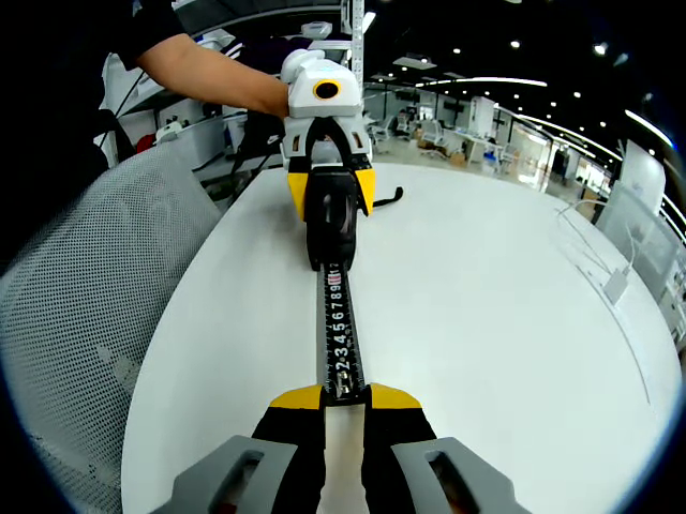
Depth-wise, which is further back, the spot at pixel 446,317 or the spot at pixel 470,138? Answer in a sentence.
In terms of distance to the camera, between the spot at pixel 446,317 and the spot at pixel 470,138 the larger belongs to the spot at pixel 470,138.
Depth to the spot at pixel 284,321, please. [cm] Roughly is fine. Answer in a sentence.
The spot at pixel 284,321 appears at a camera distance of 17 centimetres.
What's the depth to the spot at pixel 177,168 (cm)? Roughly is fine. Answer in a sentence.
The distance from the camera to the spot at pixel 177,168 is 24 centimetres.
